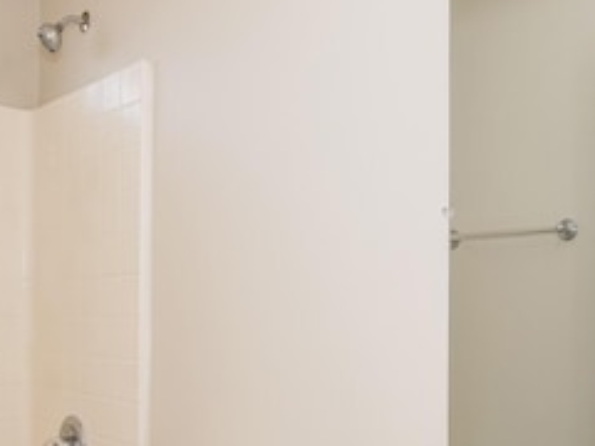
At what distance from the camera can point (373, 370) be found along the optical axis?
134cm

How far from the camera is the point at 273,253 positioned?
1.54 meters

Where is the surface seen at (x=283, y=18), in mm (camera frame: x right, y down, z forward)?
(-51, -453, 1580)

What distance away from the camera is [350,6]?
1461mm

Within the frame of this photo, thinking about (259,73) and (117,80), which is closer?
(259,73)

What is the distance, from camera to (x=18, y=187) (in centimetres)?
230

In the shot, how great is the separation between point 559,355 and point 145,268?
3.53 feet

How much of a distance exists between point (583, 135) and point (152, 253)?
1090mm

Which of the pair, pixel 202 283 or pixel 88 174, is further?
pixel 88 174

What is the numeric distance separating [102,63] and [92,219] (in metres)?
0.51

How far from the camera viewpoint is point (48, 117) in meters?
2.28

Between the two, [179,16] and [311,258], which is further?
[179,16]

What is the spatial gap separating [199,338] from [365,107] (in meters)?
0.71

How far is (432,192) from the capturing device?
4.29 ft

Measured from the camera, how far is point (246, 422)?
154 centimetres

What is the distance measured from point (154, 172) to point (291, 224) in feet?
1.79

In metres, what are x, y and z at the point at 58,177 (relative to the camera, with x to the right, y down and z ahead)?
(-0.84, -0.15, 2.19)

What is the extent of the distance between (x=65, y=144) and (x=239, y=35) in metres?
0.83

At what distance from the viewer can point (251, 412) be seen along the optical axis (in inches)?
60.6

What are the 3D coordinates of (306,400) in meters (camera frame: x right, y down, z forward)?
(0.01, 0.39, 1.43)

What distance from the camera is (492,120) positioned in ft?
4.29
